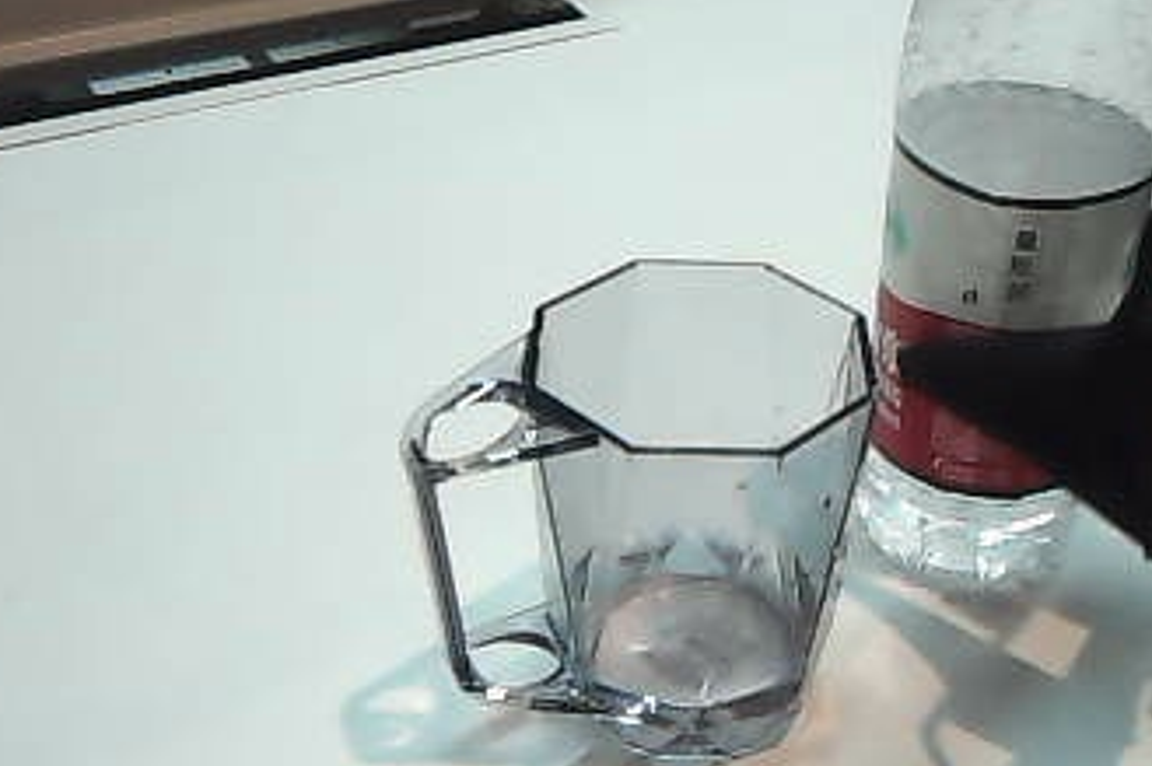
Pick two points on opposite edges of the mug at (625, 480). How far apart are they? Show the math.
Physical size ~ 11.2 cm
Opposite edges: (578, 712), (671, 260)
Apparent size = sqrt((671 - 578)**2 + (712 - 260)**2) = 461 px
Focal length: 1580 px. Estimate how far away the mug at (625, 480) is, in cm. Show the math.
Depth = focal length * physical size / apparent size = 1580 * 11.2 / 461 = 38.4 cm
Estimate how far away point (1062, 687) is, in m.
0.419
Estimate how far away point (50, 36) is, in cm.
69.5
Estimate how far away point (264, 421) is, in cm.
49.2
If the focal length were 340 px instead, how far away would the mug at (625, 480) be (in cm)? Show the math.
Depth = focal length * physical size / apparent size = 340 * 11.2 / 461 = 8.3 cm
